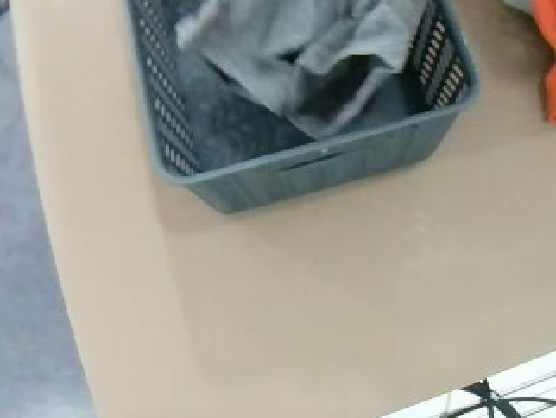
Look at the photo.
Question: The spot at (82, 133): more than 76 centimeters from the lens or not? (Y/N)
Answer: N.

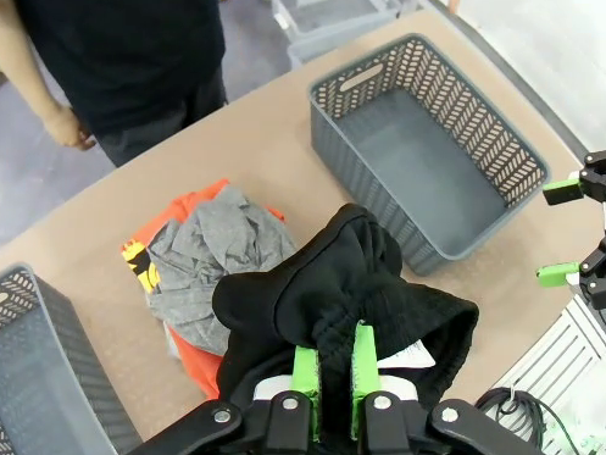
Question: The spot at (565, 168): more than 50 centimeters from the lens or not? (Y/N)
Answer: Y.

